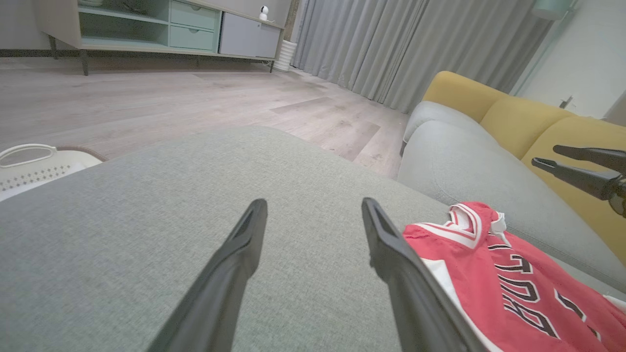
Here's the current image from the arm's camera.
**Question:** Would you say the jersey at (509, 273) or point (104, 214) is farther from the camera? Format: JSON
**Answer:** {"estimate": "jersey at (509, 273)"}

